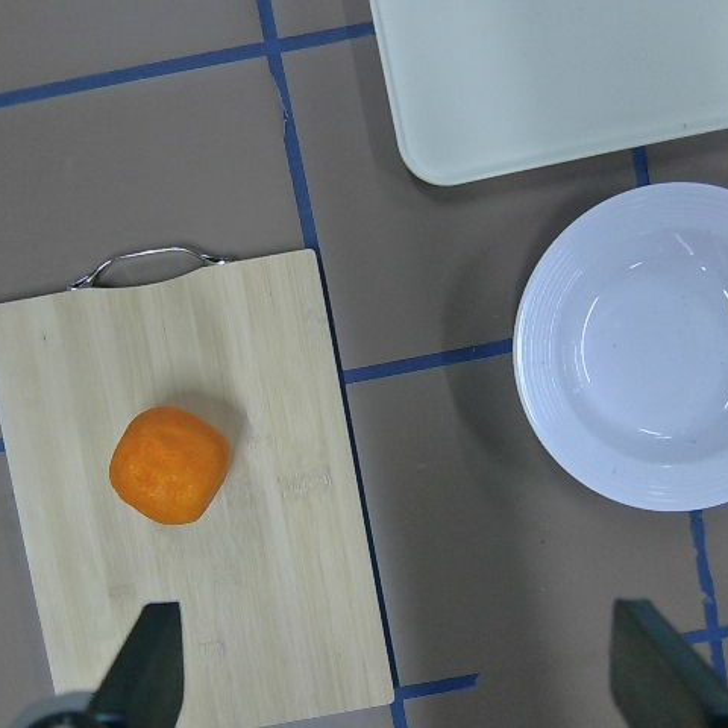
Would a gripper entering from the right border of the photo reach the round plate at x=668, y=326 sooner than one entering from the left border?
yes
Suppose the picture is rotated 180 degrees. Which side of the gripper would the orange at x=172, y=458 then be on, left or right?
right
